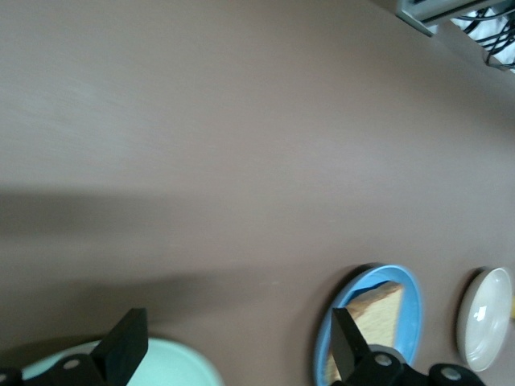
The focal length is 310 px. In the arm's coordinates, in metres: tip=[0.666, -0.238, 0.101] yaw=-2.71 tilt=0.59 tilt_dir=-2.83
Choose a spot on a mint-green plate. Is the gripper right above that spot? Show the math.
Mint-green plate: pixel (173, 363)
Spot straight below the gripper: (174, 258)
Error right in the image ≈ -0.014 m
Error up in the image ≈ -0.077 m
Image right, in the arm's axes = (cos(yaw), sin(yaw)) = (cos(-2.71), sin(-2.71)) = (-0.908, -0.418)
Image up, in the arm's axes = (-sin(yaw), cos(yaw)) = (0.418, -0.908)
Move = error right × image right + error up × image up = -0.014 × (-0.908, -0.418) + (-0.077) × (0.418, -0.908) = (-0.019, 0.076) m
Target = tip + move = (0.666, -0.238) + (-0.019, 0.076) = (0.647, -0.162) m
Distance to move = √((-0.019)² + 0.076²) = 0.078 m
Lined up (within 0.02 m)? 0.078 ≥ 0.02, so no
